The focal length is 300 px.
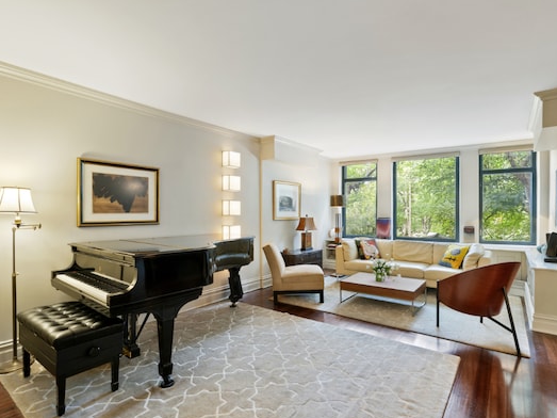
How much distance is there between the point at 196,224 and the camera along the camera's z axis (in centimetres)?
440

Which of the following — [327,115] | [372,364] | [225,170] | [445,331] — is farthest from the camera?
[225,170]

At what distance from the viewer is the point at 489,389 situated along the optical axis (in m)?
2.23

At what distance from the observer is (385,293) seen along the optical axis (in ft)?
12.9

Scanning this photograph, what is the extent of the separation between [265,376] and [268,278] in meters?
2.93

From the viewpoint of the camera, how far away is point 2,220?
290cm

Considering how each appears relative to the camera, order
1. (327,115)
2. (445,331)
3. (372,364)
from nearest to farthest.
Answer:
(372,364) < (445,331) < (327,115)

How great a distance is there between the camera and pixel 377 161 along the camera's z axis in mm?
6660

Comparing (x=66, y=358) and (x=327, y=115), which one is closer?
(x=66, y=358)

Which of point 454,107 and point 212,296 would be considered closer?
point 454,107

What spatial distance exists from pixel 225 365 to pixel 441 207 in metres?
5.15

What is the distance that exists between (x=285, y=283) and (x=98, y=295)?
2.53 meters

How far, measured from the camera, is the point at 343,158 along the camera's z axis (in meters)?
7.14

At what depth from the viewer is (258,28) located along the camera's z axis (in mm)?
2141

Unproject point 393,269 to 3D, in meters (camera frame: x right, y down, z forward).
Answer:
(1.80, 0.94, 4.59)

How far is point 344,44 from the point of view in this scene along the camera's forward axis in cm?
231

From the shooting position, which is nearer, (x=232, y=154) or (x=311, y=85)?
(x=311, y=85)

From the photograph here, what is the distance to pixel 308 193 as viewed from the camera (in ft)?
21.3

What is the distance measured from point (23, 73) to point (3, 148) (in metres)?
0.72

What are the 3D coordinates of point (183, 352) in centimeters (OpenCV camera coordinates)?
(-92, 140, 303)

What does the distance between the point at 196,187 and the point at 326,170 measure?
366 centimetres

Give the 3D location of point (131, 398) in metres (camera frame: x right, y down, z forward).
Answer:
(-1.09, 1.41, 2.33)

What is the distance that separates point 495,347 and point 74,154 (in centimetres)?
473
